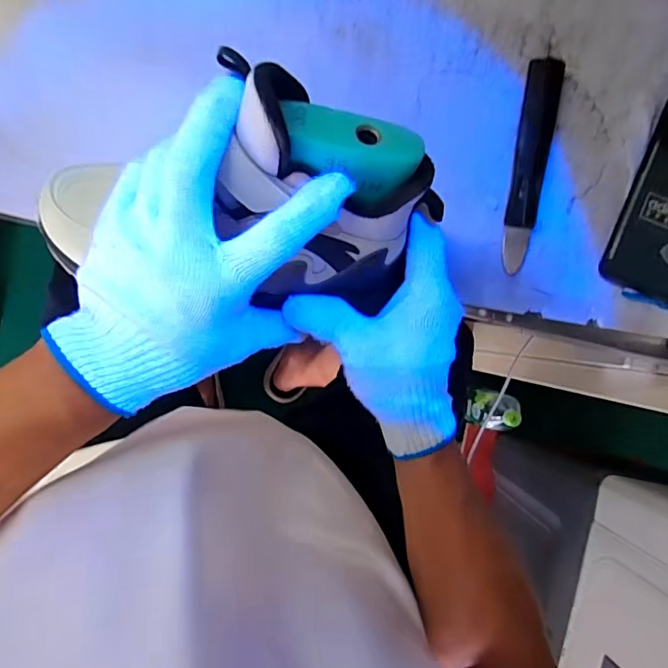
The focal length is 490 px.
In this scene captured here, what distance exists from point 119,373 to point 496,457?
925 millimetres

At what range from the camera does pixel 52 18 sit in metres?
0.368

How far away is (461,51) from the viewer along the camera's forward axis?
411 mm

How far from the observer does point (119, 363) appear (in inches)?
10.89

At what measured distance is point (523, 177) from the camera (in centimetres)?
40.7

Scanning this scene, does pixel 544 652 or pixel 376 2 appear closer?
pixel 544 652

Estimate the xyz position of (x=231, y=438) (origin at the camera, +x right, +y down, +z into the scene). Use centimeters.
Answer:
(-7.5, 7.7, 35.2)

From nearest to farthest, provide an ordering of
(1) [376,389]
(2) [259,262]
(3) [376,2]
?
(2) [259,262] < (1) [376,389] < (3) [376,2]

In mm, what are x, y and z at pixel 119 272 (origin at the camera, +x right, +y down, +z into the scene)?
(-115, -32, 263)

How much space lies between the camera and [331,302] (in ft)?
1.068

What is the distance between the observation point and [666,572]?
0.572m

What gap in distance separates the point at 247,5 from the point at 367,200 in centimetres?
22.1

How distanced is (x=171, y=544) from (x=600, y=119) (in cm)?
46.0

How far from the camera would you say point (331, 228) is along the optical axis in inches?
11.43

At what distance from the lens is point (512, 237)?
0.414m

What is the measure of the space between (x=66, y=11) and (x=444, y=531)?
478mm

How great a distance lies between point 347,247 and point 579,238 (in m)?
0.240

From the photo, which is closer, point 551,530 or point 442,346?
point 442,346

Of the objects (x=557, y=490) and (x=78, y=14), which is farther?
(x=557, y=490)

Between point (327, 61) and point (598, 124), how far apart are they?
0.234 metres

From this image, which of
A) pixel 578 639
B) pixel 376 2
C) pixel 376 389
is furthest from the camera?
pixel 578 639

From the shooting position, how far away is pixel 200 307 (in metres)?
0.262

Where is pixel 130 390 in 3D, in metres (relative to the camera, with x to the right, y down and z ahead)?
(-0.121, 0.034, 0.285)
